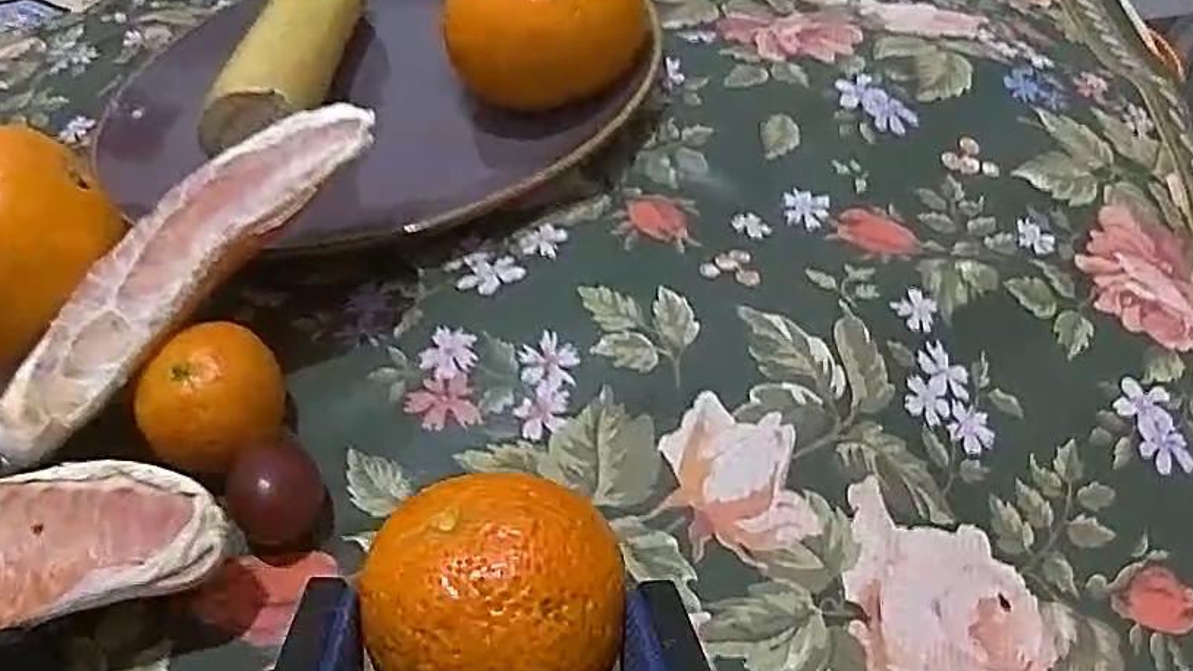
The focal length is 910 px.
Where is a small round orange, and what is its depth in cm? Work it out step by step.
Location: (489, 592)
Edges: (360, 605), (622, 605)
Size in pixels = 622 - 360 = 262 px
True size ≈ 3.3 cm
Depth = focal length × true size / size in pixels = 910 × 3.3 / 262 = 11.5 cm
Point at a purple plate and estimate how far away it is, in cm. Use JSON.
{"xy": [448, 160], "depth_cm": 26.6}
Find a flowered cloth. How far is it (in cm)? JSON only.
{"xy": [913, 347], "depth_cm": 20.0}
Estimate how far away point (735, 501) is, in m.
0.174
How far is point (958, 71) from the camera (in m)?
0.274
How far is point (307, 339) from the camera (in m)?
0.221
